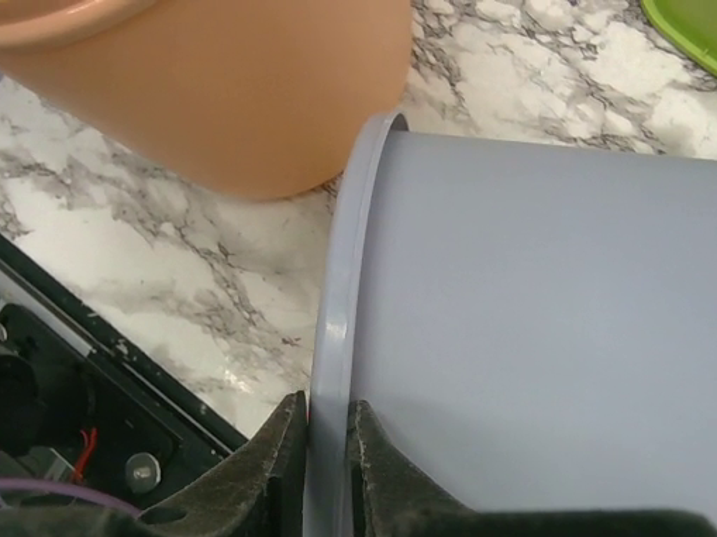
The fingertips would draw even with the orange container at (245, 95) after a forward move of 17.2 centimetres.
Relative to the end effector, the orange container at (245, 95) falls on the left.
